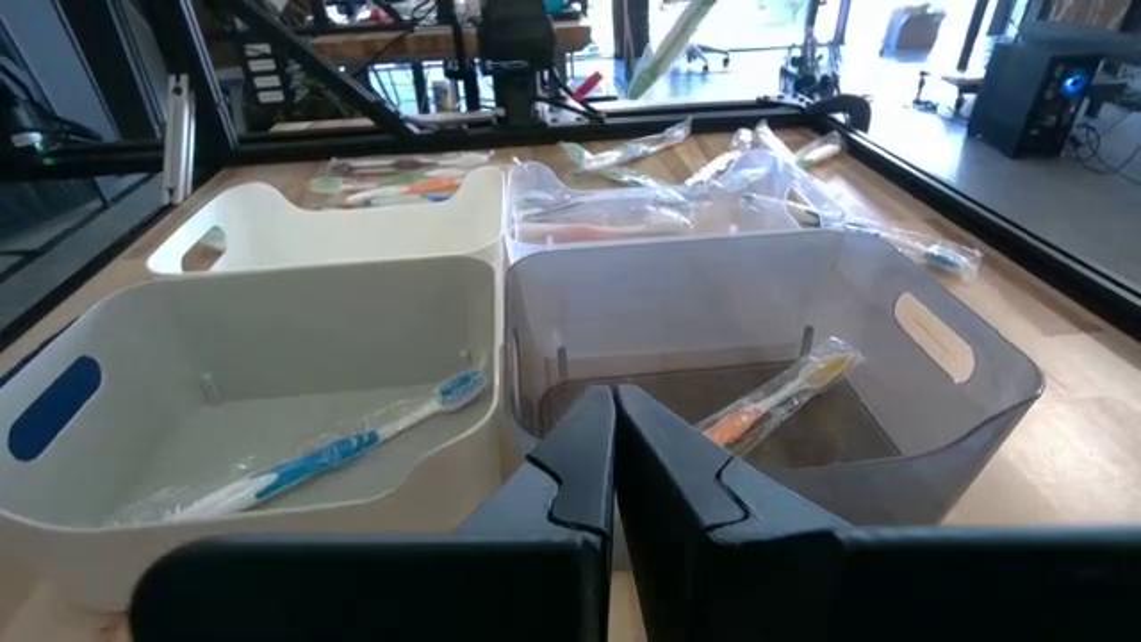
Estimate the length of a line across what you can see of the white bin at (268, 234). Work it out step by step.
Real size ≈ 19.9 cm
Opposite edges: (181, 227), (501, 214)
Size in pixels = sqrt((501 - 181)^2 + (227 - 214)^2) = 320 px
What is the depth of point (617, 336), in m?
0.331
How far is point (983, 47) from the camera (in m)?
3.405
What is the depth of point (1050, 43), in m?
2.622
